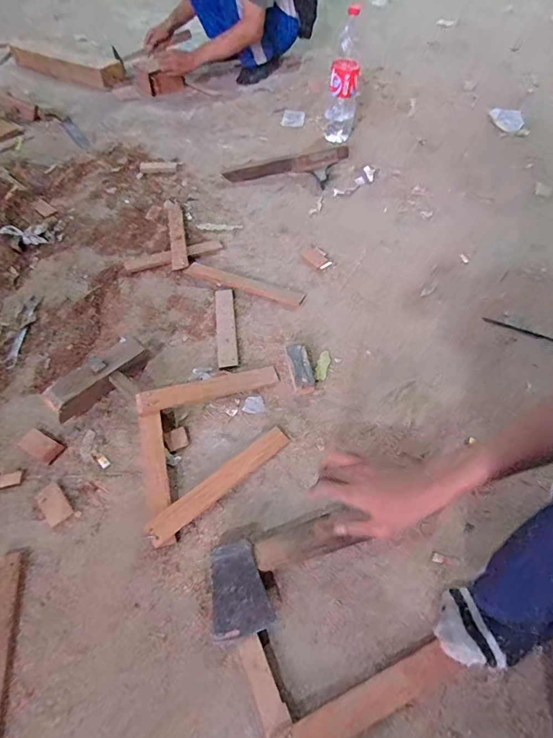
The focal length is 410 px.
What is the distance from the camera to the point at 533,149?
1.201 meters

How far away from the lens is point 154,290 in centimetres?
90.9

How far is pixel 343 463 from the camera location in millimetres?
526

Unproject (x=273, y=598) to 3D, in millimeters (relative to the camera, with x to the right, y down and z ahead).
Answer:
(-4, 291, 514)

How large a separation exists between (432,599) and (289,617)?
0.610 feet

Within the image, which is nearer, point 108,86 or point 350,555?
point 350,555

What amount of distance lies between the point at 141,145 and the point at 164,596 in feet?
4.146

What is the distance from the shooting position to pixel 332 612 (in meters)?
0.512

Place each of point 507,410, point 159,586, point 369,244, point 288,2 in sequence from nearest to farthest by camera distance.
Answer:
point 159,586 → point 507,410 → point 369,244 → point 288,2

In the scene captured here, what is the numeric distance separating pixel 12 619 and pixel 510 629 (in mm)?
608

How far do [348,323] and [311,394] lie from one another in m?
0.189

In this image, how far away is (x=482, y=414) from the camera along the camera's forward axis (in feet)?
2.263

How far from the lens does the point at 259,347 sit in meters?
0.802

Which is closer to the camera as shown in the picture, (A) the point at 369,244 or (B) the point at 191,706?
(B) the point at 191,706

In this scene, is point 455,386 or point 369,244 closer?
point 455,386

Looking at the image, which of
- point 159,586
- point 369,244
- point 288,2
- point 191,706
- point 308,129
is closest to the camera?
point 191,706

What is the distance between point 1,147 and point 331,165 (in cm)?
105.3

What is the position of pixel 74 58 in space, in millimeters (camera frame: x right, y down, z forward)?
(-754, -1157, 1551)

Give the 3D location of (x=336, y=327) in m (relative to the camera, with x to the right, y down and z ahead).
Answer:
(0.120, -0.082, 0.821)

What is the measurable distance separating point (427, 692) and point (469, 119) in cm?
159.0

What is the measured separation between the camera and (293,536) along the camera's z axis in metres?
0.553

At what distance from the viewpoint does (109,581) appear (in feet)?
1.809

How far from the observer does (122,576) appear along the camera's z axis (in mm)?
555
